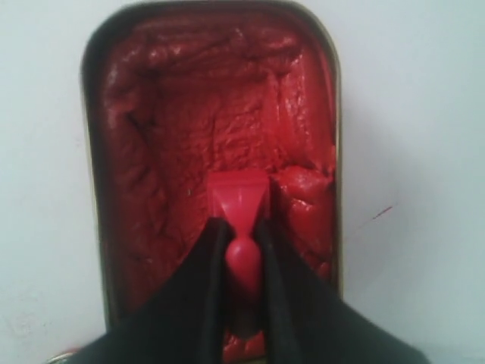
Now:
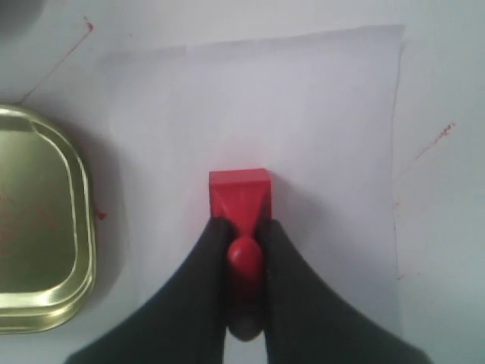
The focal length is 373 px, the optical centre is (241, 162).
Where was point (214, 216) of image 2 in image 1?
moved
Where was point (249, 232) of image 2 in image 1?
moved
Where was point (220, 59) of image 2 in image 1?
out of view
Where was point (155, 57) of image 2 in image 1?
out of view
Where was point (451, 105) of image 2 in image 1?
out of view
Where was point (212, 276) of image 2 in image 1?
on the gripper
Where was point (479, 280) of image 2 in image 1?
out of view
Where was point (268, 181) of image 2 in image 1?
moved
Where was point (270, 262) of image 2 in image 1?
on the gripper
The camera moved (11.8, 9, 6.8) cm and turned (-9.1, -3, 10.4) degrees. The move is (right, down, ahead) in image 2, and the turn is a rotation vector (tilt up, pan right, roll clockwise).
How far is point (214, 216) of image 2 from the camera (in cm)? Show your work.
Match in image 1: it moved, so can't triangulate
Estimated depth ~ 12.1 cm
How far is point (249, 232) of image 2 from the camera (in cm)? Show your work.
Match in image 1: it moved, so can't triangulate
Estimated depth ~ 11.7 cm
